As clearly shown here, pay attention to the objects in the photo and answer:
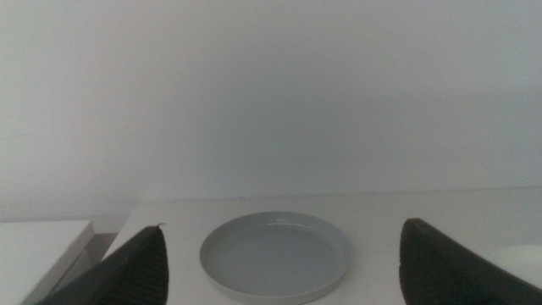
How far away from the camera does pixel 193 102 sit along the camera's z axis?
596mm

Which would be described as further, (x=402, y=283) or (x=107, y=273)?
(x=402, y=283)

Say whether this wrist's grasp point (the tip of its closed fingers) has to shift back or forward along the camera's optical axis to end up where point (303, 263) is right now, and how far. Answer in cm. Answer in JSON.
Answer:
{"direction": "forward", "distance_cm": 34.6}

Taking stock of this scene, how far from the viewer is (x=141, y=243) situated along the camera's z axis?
10.1 centimetres

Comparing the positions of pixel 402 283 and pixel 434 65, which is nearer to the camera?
pixel 402 283

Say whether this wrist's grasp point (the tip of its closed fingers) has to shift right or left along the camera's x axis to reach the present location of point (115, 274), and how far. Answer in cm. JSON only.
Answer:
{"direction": "left", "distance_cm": 4.0}

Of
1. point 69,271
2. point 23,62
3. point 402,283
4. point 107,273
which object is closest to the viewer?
point 107,273

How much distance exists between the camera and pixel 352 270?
0.450 metres

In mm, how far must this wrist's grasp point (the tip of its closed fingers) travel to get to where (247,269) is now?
355

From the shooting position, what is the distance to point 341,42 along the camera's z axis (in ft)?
1.890

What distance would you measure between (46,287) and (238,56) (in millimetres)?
391

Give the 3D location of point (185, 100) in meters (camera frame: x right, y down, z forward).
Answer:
(-0.140, -0.084, 0.595)

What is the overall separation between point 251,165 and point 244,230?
13.1 cm

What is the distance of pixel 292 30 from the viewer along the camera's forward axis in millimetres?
567

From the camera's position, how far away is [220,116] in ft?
1.986

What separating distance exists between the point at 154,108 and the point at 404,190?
1.429 ft

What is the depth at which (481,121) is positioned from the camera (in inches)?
24.65

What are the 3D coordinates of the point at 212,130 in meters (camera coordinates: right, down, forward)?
(-0.099, -0.039, 0.612)

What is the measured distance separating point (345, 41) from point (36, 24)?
1.467 feet

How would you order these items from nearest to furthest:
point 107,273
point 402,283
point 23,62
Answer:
1. point 107,273
2. point 402,283
3. point 23,62

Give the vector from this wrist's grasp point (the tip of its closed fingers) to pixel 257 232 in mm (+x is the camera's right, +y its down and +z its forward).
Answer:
(-28, 81, 419)

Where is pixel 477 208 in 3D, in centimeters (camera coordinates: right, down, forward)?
(31.0, 8.3, 59.1)

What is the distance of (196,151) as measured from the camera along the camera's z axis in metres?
0.623

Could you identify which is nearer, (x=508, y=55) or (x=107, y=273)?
(x=107, y=273)

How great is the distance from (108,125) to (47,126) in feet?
0.310

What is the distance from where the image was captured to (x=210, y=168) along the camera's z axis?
0.633m

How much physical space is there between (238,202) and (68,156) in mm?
282
